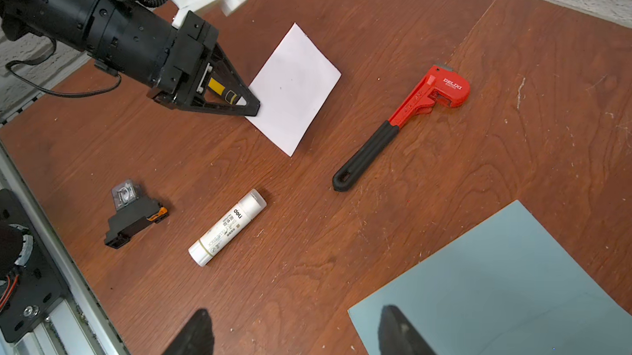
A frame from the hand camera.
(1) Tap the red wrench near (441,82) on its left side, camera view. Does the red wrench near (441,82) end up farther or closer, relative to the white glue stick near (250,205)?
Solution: Farther.
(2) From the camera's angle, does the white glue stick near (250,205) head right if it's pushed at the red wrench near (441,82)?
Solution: Yes.
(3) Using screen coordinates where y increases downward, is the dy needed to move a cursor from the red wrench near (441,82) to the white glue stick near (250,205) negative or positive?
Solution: Positive.
